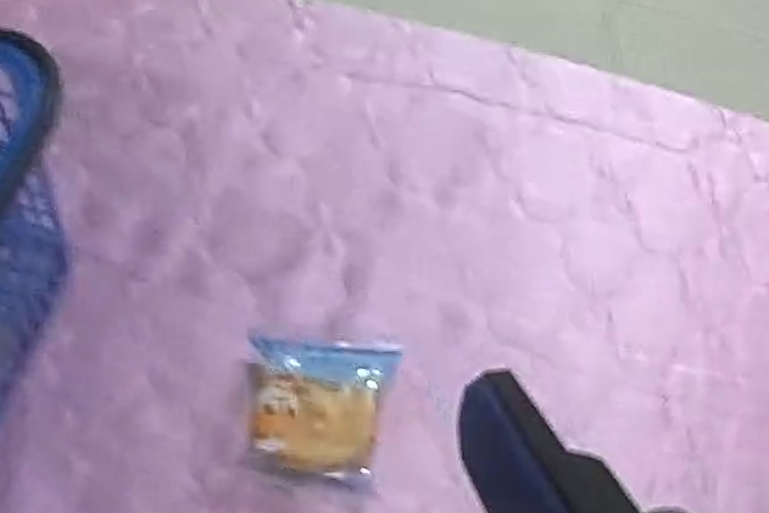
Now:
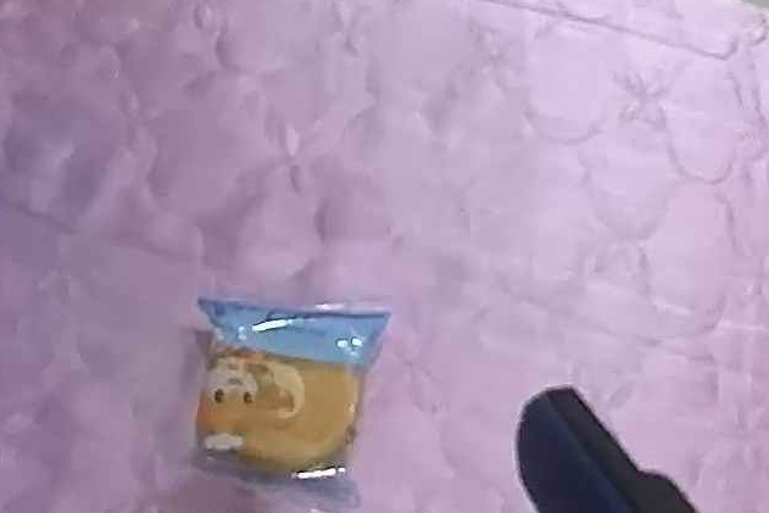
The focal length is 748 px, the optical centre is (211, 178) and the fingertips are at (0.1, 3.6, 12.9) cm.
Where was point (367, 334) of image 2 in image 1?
[384, 367]
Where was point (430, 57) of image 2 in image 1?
[439, 149]
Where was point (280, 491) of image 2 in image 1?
[313, 489]
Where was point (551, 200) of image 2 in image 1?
[535, 266]
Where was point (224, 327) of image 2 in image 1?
[271, 357]
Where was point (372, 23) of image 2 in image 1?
[392, 120]
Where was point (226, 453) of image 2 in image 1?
[272, 455]
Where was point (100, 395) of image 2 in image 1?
[164, 412]
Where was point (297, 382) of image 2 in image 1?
[329, 401]
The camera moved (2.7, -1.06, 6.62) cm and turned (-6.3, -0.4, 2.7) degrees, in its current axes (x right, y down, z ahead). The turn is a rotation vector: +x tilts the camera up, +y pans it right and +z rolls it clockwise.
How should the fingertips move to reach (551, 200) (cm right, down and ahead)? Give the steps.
Same point in image 1: (535, 266)
Lens distortion: too large to triangulate
Depth by eye ≈ 28.5 cm
Right of the camera ≈ 14.0 cm
Down from the camera ≈ 0.9 cm
From the fingertips = (right, down, depth) − fingertips = (14.0, 0.9, 28.5) − (0.1, 3.6, 12.9) = (13.9, -2.7, 15.6) cm
Between the fingers? no
